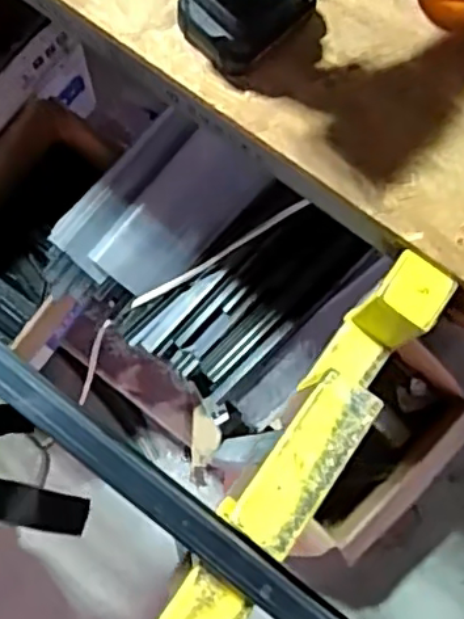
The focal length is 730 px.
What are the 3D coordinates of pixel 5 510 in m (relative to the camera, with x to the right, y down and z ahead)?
(-0.172, 0.149, 0.563)

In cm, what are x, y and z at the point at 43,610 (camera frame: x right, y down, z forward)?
(-33.1, 51.6, 132.5)

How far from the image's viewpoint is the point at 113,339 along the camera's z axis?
1.207m

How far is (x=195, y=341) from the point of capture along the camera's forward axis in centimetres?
91.3

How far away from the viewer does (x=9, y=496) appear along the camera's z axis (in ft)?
1.844

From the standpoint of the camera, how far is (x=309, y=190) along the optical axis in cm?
54.8

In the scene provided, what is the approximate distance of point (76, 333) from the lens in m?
1.261

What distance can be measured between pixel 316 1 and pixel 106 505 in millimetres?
986

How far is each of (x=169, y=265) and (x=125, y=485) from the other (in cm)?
47.8

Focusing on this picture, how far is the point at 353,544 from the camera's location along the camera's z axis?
3.744 ft

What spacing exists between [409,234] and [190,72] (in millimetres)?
200

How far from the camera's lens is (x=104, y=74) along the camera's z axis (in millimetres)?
1161

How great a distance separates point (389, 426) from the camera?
1283 mm

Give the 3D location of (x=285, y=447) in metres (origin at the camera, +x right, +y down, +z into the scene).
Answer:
(0.034, 0.089, 0.500)

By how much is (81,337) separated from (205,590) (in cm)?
83.3

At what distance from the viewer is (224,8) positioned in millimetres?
477

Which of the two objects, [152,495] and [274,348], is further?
[274,348]

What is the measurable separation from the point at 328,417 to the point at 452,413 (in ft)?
2.515

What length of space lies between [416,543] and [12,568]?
72.6 centimetres
